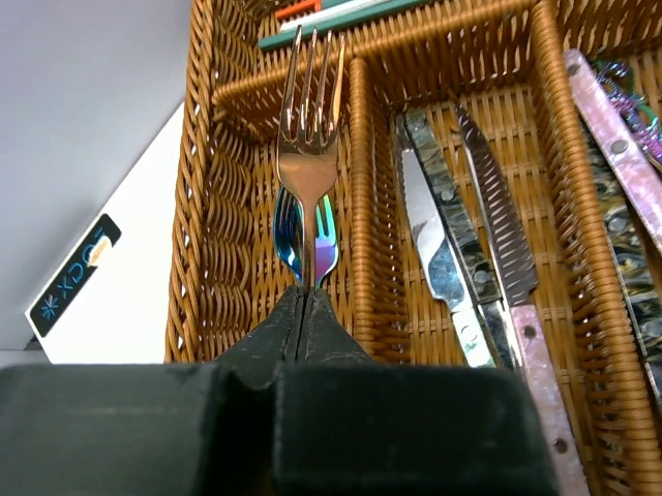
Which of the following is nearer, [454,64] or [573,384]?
[573,384]

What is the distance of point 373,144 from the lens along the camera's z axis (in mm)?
200

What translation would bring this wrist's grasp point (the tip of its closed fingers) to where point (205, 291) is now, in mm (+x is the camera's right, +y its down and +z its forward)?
(-57, 5, 66)

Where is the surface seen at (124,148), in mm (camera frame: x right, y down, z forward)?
(-160, -84, 326)

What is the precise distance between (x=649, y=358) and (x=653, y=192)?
0.07 meters

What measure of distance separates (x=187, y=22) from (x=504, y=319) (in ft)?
0.98

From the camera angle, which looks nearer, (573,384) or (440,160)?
(573,384)

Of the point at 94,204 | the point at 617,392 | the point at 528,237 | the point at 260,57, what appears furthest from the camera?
the point at 94,204

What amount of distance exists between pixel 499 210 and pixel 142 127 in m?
0.28

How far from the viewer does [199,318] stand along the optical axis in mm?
208

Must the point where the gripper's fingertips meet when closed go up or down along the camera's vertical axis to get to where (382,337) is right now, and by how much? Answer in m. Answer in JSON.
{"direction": "down", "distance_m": 0.020}

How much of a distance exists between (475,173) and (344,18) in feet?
0.48

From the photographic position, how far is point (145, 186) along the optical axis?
0.33 m

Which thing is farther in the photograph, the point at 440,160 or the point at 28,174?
the point at 28,174

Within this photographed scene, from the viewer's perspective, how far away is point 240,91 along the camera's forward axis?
226 mm

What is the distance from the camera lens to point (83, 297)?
32.2cm

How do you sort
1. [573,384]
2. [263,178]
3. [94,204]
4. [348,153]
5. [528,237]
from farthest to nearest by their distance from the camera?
[94,204], [263,178], [348,153], [528,237], [573,384]

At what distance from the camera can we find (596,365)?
159 mm

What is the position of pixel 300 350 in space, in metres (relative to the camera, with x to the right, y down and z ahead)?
(-0.005, 0.022, 0.089)

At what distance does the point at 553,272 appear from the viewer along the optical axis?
0.622ft

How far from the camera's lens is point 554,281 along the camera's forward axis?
188 mm

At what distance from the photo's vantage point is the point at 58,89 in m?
0.27

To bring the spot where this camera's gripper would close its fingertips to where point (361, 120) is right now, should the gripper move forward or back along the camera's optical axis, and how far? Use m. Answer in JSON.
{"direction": "forward", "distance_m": 0.042}

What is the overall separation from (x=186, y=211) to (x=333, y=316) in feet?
0.45

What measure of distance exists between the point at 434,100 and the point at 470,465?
23.5 centimetres

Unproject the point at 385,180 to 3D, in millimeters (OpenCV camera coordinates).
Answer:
(33, -38, 216)

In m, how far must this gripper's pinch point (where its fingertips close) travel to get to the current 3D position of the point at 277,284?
0.10
